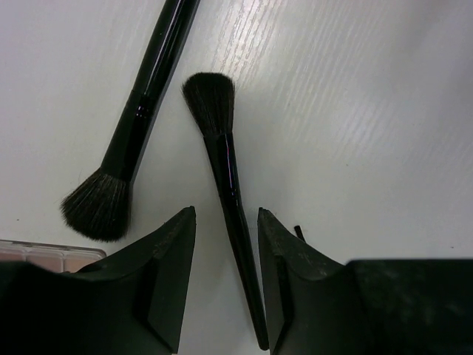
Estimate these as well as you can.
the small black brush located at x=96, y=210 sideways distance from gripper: 0.070 meters left.
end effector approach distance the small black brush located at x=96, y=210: 0.005 meters.
